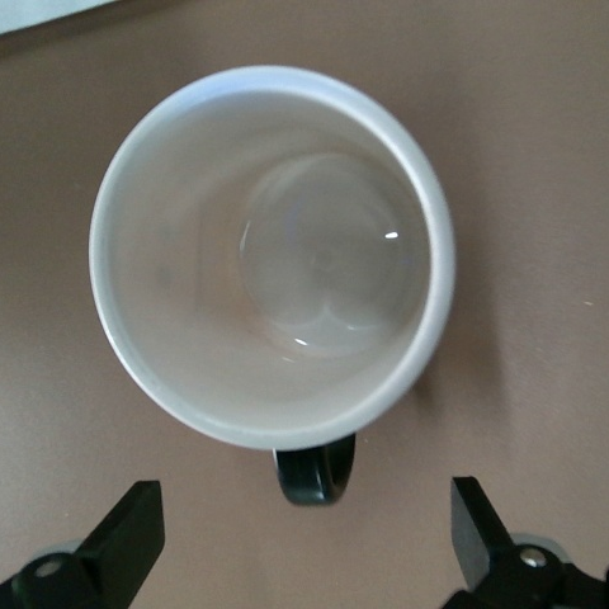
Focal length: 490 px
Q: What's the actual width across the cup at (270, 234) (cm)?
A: 9.6 centimetres or so.
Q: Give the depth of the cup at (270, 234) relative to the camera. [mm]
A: About 211 millimetres from the camera.
